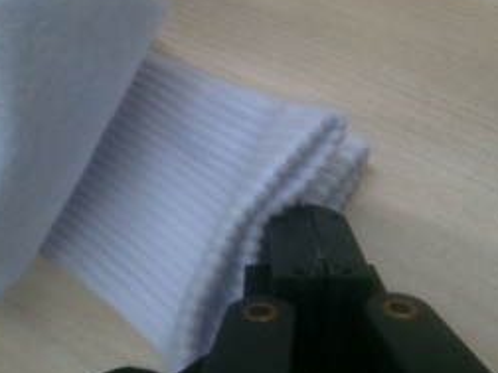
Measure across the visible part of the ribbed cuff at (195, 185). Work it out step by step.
True span ≈ 7.3 cm
Edge pixels: (97, 291), (275, 100)
Span in pixels = √((275 − 97)² + (291 − 100)²) = 261 px
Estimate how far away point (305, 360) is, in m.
0.074
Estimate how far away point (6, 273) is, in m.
0.115
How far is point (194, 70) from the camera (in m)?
0.139
